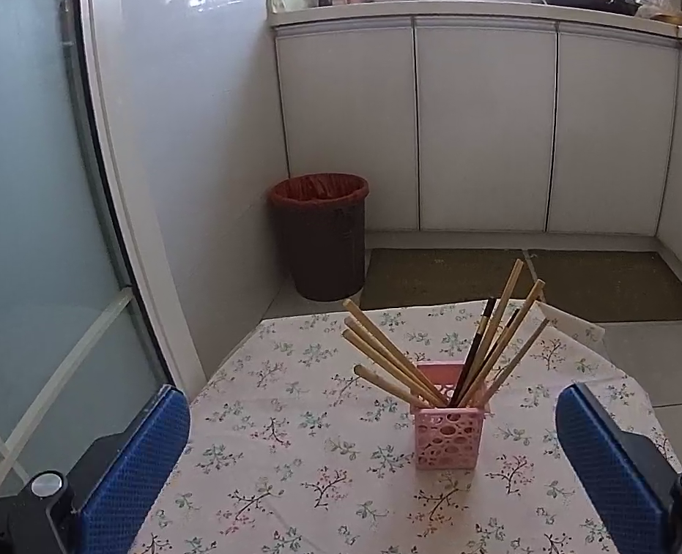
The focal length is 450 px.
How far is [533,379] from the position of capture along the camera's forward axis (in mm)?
559

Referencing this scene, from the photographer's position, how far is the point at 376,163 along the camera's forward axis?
1310mm

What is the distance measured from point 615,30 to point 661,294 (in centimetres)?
78.1

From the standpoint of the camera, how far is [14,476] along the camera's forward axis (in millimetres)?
285

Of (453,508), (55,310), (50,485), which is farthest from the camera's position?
(453,508)

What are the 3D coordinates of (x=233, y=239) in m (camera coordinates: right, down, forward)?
(-0.250, -0.085, 1.027)

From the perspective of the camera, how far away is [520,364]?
588 millimetres

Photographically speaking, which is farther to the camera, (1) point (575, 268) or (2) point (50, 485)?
(1) point (575, 268)

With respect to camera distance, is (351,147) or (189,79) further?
(351,147)

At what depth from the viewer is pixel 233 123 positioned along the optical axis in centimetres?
98.4

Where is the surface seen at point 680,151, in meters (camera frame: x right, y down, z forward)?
(0.995, -0.368, 1.020)

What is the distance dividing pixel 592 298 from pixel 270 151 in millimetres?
995

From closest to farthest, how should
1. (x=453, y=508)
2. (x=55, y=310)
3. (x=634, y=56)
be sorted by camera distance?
(x=55, y=310), (x=453, y=508), (x=634, y=56)

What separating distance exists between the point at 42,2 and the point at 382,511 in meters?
0.612

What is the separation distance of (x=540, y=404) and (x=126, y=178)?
568mm

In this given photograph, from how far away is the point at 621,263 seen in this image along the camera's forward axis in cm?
125.2

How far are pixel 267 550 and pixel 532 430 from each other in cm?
32.9

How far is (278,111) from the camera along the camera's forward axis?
125.6 centimetres

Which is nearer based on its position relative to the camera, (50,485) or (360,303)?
(50,485)

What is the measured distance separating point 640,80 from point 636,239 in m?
0.531

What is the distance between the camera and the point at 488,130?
1190mm

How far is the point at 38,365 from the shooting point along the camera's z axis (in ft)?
1.154

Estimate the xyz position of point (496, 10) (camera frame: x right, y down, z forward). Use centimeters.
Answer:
(40.3, -71.3, 100.3)
